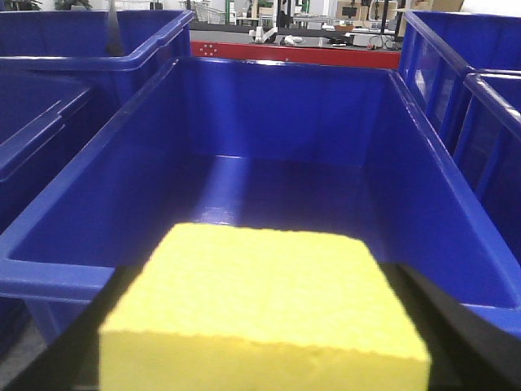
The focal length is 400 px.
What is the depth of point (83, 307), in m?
0.280
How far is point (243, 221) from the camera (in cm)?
55.9
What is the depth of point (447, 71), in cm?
71.0
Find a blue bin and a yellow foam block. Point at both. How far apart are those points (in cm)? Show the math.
Blue bin: pixel (192, 151), depth ≈ 71.4 cm
Yellow foam block: pixel (232, 309), depth ≈ 7.4 cm
Difference across the image ≈ 13.9 cm
Depth difference = 71.4 − 7.4 = 64.0 cm
Distance = √(difference across the image² + depth difference²) = √(13.9² + 64.0²) = 65.5 cm
